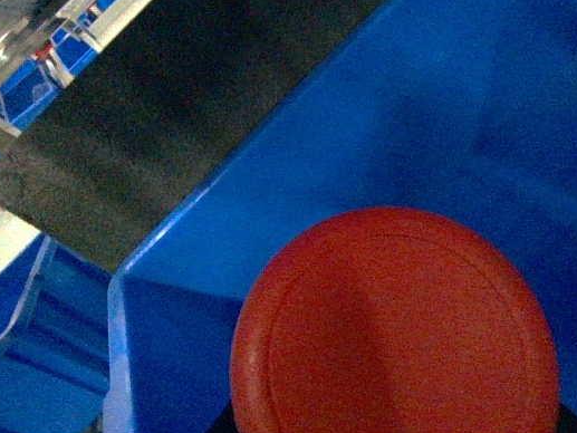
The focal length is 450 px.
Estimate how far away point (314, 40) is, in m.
0.35
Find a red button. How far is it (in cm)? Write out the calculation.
Location: (394, 334)
Opposite edges: (234, 334), (550, 334)
Size in the image = 550 - 234 = 316 px
Actual size ~ 4.3 cm
Depth = focal length * actual size / size in the image = 450 * 4.3 / 316 = 6.1 cm
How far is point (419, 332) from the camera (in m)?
0.07
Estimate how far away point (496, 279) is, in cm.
6.3
